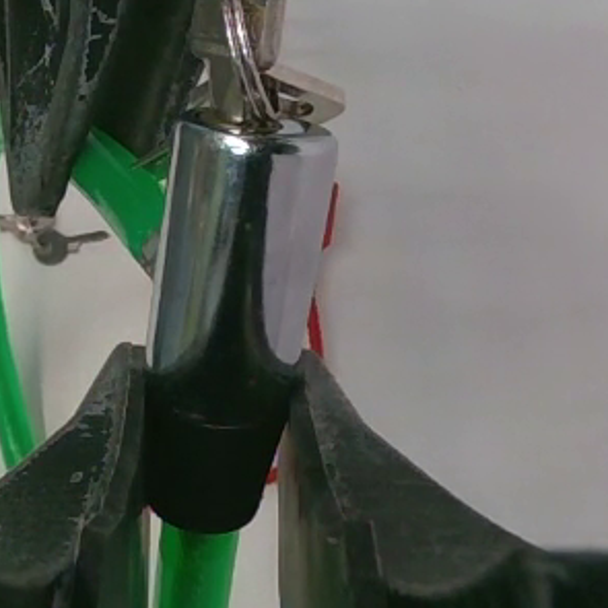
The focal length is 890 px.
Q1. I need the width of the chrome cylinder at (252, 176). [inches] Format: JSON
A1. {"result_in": 0.8}

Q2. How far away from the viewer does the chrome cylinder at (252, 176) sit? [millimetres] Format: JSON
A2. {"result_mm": 109}

